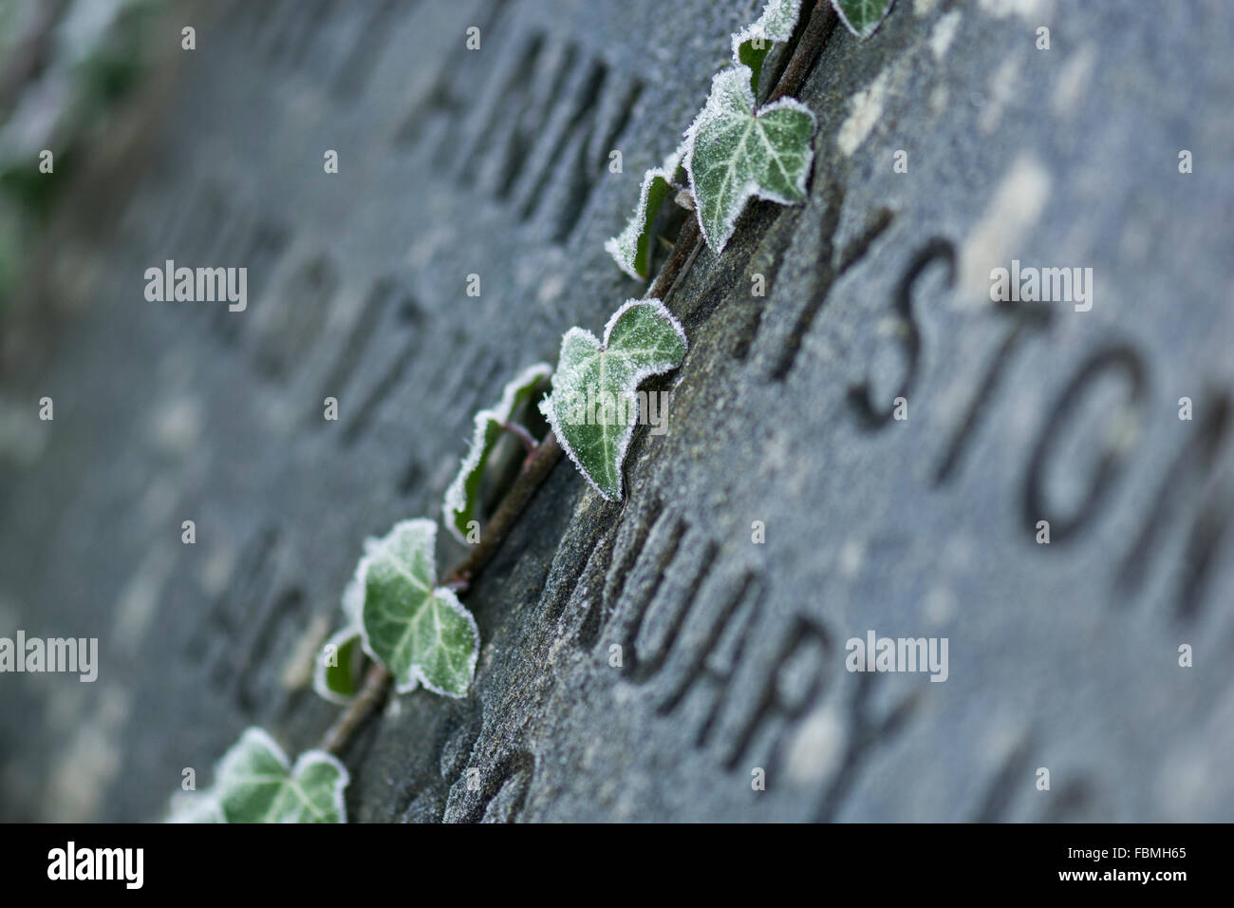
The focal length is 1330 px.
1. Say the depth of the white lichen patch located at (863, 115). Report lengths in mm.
258
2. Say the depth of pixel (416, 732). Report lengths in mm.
315
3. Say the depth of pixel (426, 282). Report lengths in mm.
366
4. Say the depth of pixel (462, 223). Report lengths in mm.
363
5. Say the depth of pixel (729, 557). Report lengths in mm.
254
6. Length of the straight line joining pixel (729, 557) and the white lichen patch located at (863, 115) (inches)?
3.5
